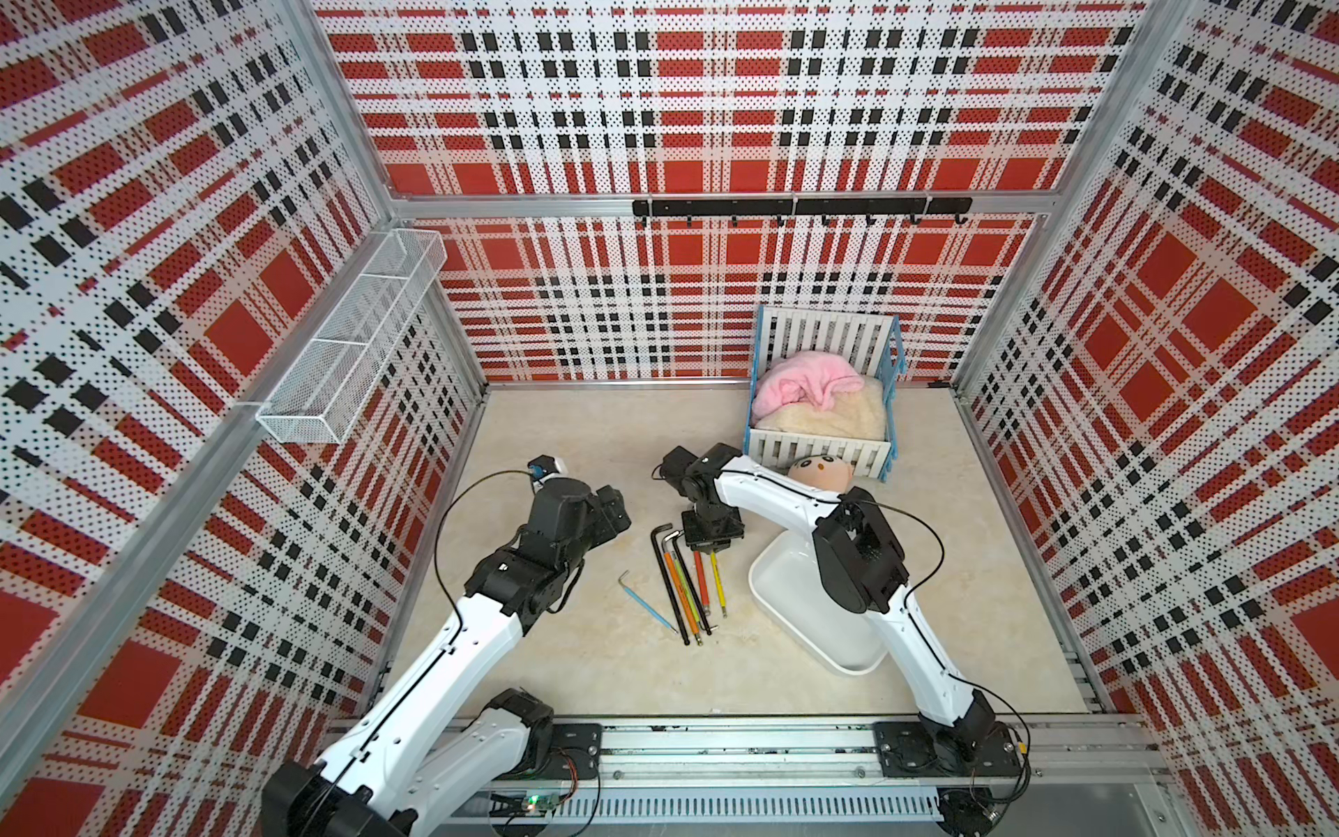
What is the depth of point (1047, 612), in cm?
90.4
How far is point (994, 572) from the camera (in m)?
0.936
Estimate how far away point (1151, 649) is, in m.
0.764
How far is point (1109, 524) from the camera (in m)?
0.833
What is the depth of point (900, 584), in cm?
62.4
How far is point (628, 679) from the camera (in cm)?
82.4
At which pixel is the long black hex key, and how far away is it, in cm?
(653, 535), 97.1 cm
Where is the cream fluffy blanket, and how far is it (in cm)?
(859, 411), 106.3 cm
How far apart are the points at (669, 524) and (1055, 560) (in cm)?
73.5
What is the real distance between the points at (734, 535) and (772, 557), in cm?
8.8
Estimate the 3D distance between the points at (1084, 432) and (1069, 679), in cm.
40.8
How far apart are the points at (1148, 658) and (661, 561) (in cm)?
77.1
